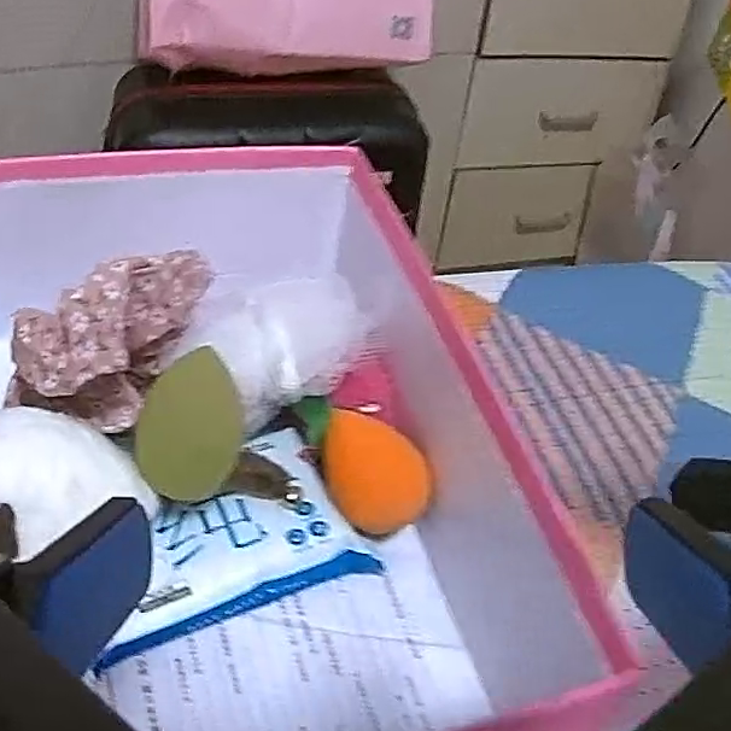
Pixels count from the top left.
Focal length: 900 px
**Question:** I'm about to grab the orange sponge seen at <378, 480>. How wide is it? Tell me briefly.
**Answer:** Maybe 5.1 centimeters.

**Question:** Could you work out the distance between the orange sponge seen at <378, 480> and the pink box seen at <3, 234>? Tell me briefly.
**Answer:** approx 20.7 centimeters

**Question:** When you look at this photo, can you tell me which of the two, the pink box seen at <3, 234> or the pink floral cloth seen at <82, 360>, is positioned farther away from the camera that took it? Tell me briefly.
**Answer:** The pink box, by depth.

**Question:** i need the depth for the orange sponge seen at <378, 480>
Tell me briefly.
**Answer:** About 35.2 centimeters from the camera.

